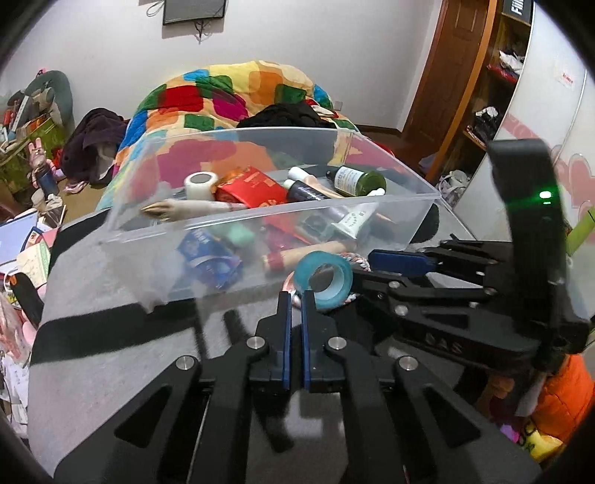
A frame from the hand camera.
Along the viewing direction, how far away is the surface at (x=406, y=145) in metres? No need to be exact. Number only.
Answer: 2.1
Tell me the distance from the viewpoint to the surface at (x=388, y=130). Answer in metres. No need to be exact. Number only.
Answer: 2.2
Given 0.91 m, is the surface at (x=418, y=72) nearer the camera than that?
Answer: No
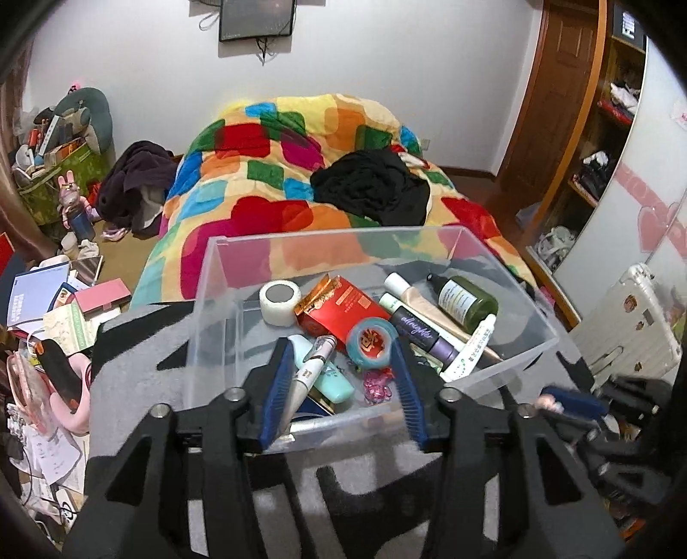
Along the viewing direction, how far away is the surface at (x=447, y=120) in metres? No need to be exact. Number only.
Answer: 1.7
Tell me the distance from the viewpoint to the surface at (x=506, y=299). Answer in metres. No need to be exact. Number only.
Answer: 0.2
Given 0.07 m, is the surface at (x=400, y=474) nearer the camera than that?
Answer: No
